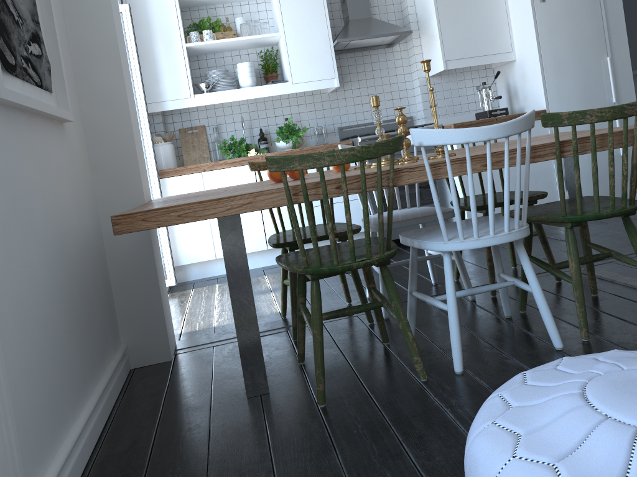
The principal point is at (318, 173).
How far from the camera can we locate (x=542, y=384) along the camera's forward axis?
930 millimetres

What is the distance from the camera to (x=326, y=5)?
4.45 meters

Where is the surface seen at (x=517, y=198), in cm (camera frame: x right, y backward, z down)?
(68, -187, 9)

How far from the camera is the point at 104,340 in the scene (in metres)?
2.13

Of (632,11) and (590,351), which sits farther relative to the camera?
(632,11)

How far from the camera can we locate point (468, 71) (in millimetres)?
4920

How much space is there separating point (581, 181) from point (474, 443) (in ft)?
13.0

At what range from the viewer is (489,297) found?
2620mm

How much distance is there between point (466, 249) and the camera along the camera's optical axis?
1.85 meters

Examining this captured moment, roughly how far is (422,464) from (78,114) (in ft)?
6.11

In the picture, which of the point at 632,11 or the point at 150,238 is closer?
the point at 150,238

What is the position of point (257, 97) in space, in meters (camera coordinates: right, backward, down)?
(-0.48, -4.37, -0.61)

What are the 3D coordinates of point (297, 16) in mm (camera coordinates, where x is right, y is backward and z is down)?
(-168, -4413, -1266)

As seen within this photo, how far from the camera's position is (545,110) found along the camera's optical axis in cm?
429

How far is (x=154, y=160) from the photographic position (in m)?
3.86

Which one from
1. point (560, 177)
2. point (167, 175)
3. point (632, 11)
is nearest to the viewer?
point (560, 177)

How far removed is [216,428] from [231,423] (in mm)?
48

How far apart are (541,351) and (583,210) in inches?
21.5

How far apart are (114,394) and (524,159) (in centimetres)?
174

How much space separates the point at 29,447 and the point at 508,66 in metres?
4.42

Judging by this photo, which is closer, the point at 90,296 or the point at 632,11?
the point at 90,296

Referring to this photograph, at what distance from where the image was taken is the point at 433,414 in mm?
1599

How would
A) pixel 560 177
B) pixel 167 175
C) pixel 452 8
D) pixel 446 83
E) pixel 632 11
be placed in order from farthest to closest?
1. pixel 632 11
2. pixel 446 83
3. pixel 452 8
4. pixel 167 175
5. pixel 560 177
